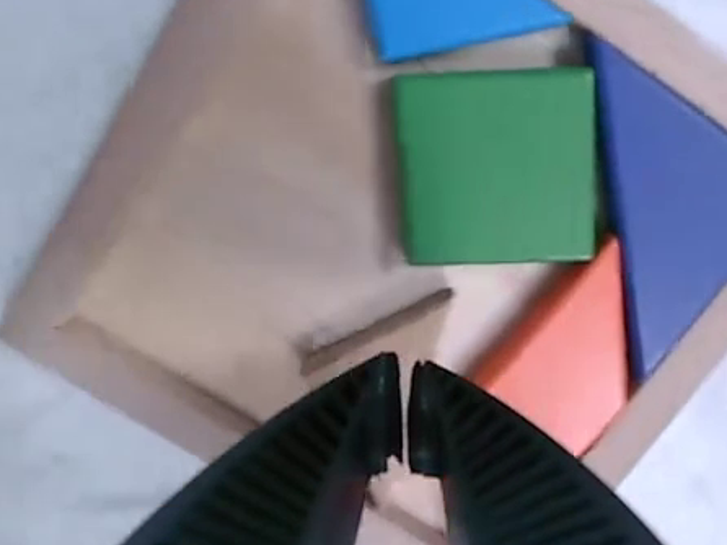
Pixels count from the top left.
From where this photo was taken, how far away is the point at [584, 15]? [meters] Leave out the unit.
0.124
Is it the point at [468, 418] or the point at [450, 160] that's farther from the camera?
point at [450, 160]
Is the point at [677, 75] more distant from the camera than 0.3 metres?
no
